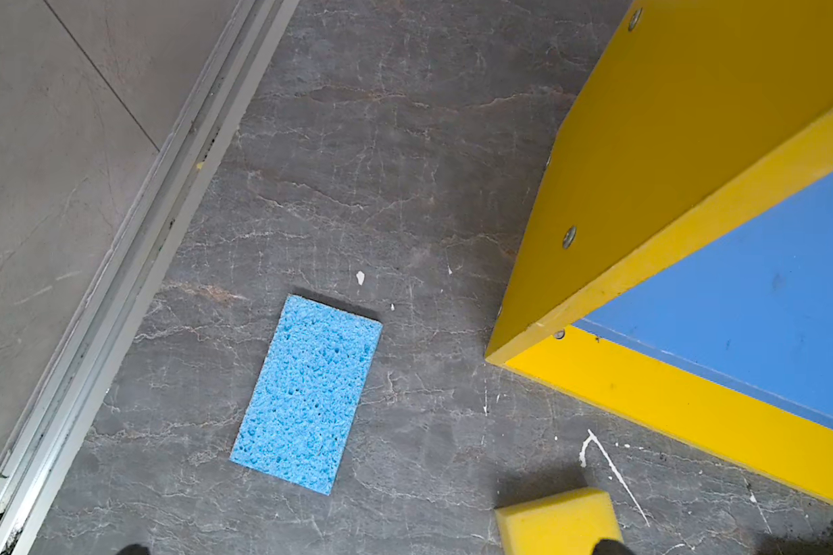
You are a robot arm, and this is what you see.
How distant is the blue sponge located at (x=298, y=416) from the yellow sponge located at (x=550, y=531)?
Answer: ~0.181 metres
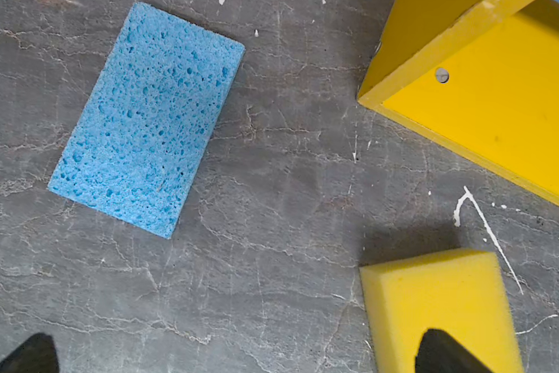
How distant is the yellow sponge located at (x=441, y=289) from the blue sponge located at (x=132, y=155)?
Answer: ~0.186 metres
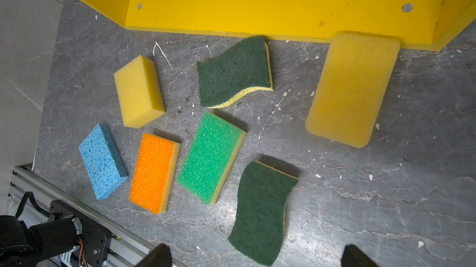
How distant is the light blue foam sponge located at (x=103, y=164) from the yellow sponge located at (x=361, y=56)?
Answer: ~0.459 metres
